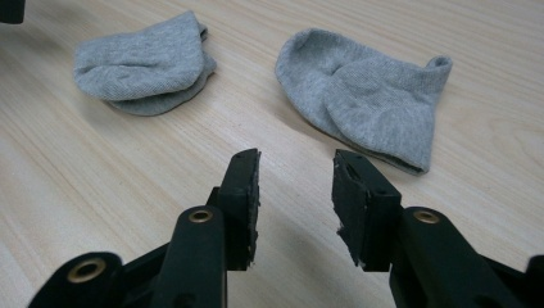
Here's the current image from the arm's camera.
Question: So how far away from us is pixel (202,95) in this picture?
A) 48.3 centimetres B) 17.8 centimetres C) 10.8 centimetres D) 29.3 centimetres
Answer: B

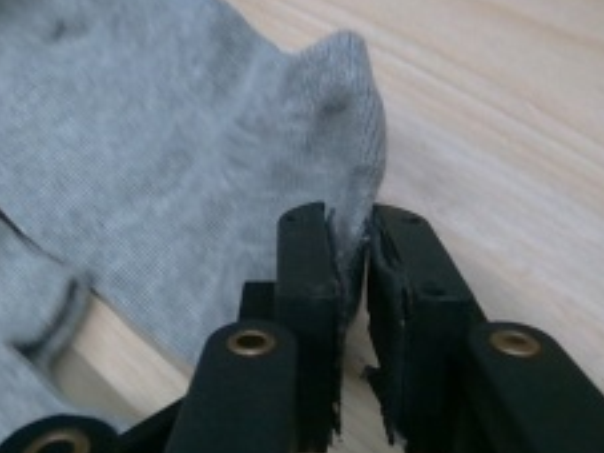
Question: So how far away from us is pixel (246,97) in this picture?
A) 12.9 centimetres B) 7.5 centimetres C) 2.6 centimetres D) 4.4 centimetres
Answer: A

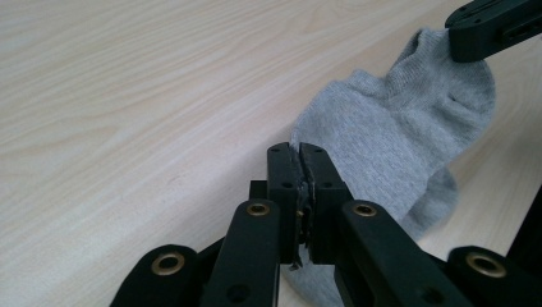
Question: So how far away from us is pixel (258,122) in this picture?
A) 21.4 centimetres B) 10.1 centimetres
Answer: A

